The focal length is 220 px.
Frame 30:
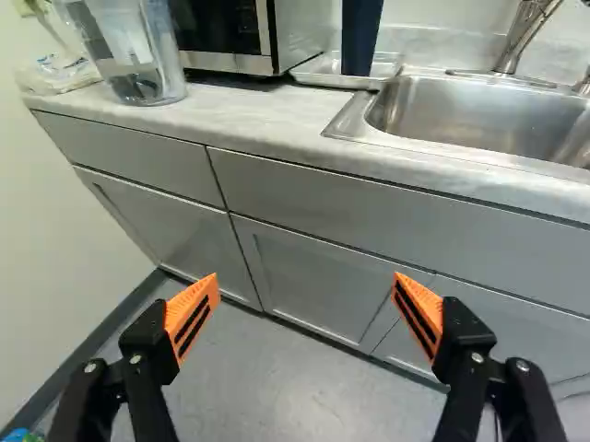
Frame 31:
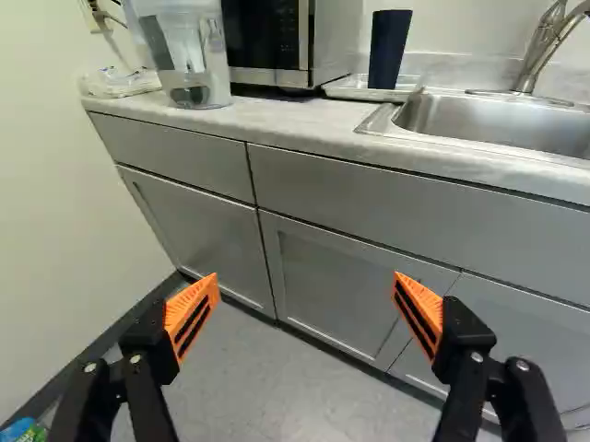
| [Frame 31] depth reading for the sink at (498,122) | 22.7 in |
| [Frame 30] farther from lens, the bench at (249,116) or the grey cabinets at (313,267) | the grey cabinets |
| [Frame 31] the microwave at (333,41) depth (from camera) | 22.2 in |
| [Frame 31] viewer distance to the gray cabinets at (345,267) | 21.7 in |
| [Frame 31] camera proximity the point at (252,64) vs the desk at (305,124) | the desk at (305,124) |
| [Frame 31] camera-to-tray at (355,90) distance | 20.7 in |
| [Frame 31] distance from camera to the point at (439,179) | 12.6 in |
